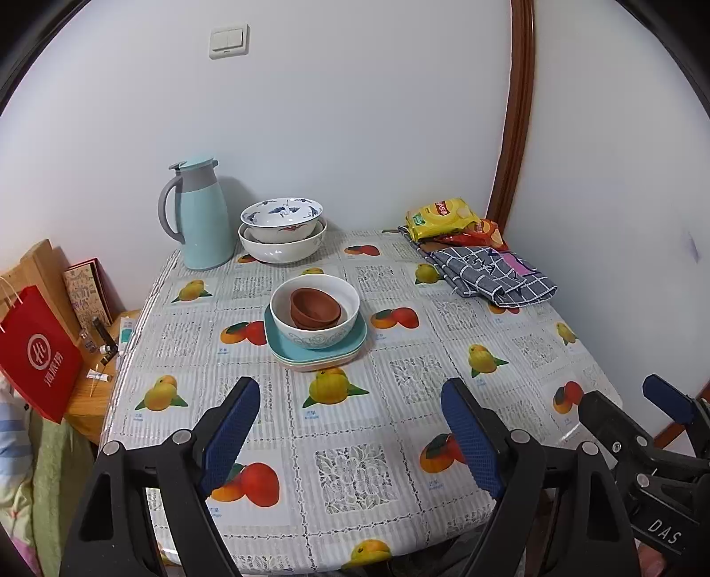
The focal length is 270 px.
Which way, left or right, should the robot turn its wrist to bring the light blue jug to the middle of the picture?
Answer:
left
To reach the light blue jug from the image centre, should the gripper move towards or away from the image's left edge?
Answer:
towards
